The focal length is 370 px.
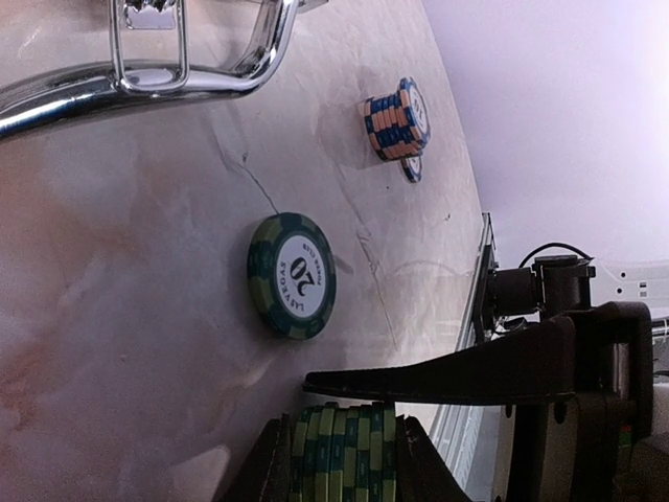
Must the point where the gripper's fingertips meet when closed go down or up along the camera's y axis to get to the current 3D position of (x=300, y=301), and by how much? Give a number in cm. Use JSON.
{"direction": "up", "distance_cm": 3.5}

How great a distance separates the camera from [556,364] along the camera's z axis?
0.078 meters

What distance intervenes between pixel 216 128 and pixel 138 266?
1.84 inches

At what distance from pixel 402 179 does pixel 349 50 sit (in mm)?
88

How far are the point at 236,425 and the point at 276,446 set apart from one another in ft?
0.072

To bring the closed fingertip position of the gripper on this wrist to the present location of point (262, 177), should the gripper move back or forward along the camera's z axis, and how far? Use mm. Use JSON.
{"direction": "forward", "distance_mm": 20}

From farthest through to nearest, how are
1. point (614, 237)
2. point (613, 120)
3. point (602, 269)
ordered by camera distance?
point (614, 237) > point (613, 120) > point (602, 269)

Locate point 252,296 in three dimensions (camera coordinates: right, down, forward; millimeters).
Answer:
(-24, 13, 103)

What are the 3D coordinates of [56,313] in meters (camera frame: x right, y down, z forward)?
(-0.053, 0.012, 0.055)

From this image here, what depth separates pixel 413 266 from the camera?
22.9 cm

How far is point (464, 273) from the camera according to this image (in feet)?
1.216

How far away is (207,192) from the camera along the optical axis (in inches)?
3.68

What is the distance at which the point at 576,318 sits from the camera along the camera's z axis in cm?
9.8

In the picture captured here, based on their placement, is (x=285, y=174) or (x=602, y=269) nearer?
(x=285, y=174)

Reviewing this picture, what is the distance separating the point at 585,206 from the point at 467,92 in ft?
0.946

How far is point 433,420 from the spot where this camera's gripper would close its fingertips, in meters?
0.169

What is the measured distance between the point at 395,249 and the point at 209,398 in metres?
0.142

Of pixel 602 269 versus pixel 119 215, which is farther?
pixel 602 269

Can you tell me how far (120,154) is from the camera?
0.234 feet

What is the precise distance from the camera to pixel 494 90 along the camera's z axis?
51.7cm

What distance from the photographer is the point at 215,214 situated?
0.313 ft

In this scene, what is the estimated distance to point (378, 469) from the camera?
67 millimetres

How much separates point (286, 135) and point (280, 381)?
3.31 inches

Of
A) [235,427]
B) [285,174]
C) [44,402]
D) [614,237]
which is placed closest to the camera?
[44,402]

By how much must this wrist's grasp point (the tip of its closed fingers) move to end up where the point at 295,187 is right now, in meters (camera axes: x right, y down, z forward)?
(-0.016, -0.073, 0.034)

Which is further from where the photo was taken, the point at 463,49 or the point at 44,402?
the point at 463,49

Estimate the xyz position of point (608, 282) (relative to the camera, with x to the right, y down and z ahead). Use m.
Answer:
(0.343, 0.039, 0.375)
